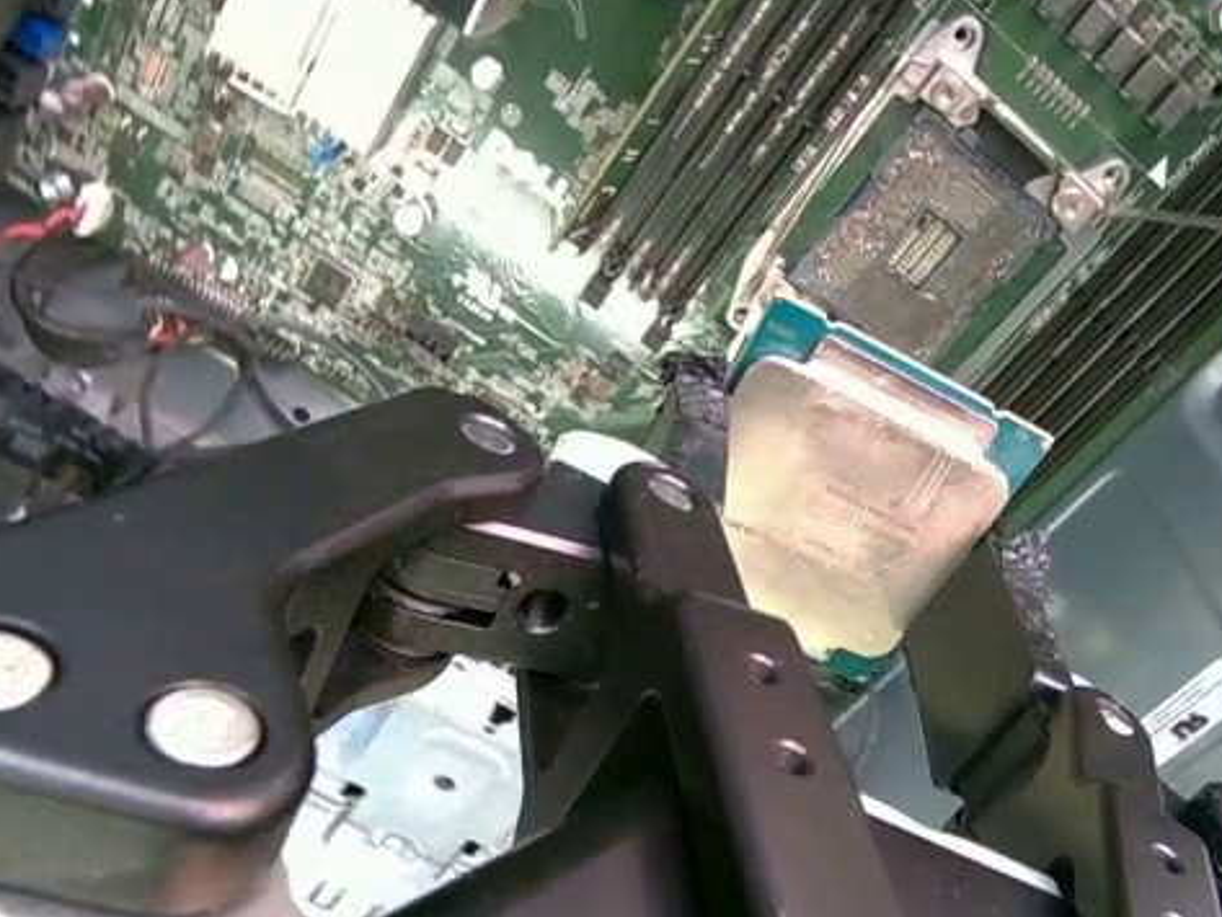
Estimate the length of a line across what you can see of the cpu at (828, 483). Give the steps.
Physical size ≈ 4.0 cm
Opposite edges: (727, 423), (957, 561)
Size in the image = sqrt((957 - 727)^2 + (561 - 423)^2) = 268 px
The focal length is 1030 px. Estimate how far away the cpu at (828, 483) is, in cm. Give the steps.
Depth = focal length * physical size / size in the image = 1030 * 4.0 / 268 = 15.4 cm
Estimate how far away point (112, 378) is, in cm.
30.0
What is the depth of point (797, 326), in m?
0.137
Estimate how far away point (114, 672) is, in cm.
6.1
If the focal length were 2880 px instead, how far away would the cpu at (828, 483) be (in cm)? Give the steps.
Depth = focal length * physical size / size in the image = 2880 * 4.0 / 268 = 43.0 cm
